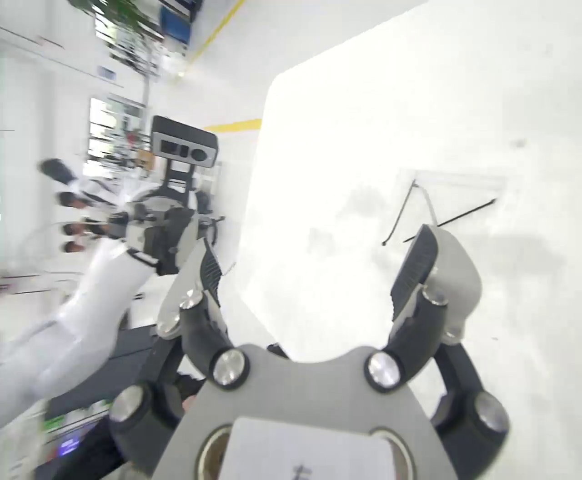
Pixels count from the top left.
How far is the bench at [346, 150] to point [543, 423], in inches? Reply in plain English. distance from the bench at [346, 150] to point [543, 423] is roughly 14.2 in
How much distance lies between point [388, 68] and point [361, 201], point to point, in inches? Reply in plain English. Going straight from point [388, 68] to point [361, 201] covers 7.6 in.
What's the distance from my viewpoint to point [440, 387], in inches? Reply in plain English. The distance from the camera to point [440, 387] is 8.6 in.
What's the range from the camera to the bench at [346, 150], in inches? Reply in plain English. In this image, the depth of the bench at [346, 150] is roughly 13.2 in.
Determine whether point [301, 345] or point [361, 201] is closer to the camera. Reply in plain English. Of point [301, 345] and point [361, 201], the camera is closer to point [361, 201].
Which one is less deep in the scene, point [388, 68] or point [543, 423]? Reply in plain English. Weighing point [388, 68] against point [543, 423] for camera distance, the nearer is point [543, 423].
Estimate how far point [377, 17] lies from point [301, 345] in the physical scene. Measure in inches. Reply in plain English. From point [301, 345] to point [377, 17] it is 62.9 in.
